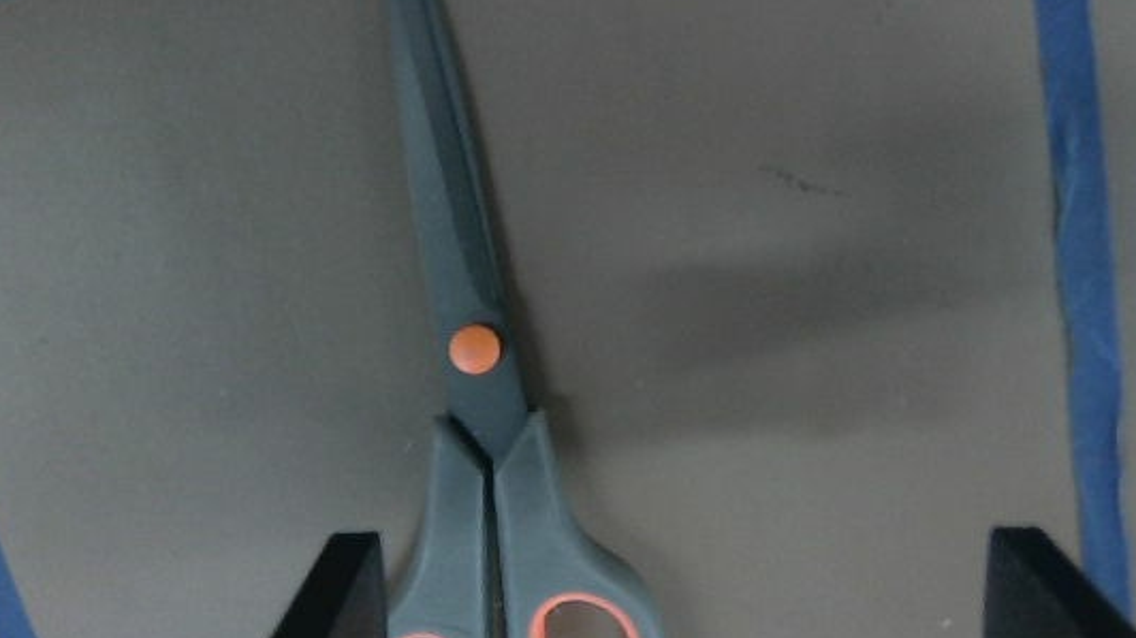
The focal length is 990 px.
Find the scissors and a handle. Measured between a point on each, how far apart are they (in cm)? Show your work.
Scissors: at (498, 513), depth ≈ 20.0 cm
Handle: at (556, 566), depth ≈ 20.0 cm
Gap across the image ≈ 1.6 cm
Depth gap = 20.0 − 20.0 = 0.0 cm
Distance = √(gap across the image² + depth gap²) = √(1.6² + 0.0²) = 1.6 cm
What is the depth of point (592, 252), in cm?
19.7
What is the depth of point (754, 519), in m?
0.208
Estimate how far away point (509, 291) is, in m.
0.199
